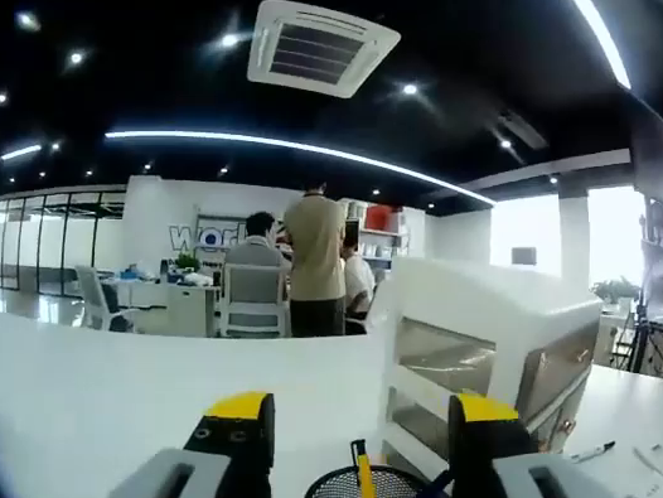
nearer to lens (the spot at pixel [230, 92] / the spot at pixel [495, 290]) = the spot at pixel [495, 290]
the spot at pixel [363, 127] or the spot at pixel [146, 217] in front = the spot at pixel [363, 127]
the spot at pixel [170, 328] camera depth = 6.9 feet
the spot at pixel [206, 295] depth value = 7.3 feet
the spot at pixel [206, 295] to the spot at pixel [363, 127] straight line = 9.1 feet
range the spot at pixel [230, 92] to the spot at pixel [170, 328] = 8.0 feet
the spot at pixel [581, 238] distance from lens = 9.7 feet
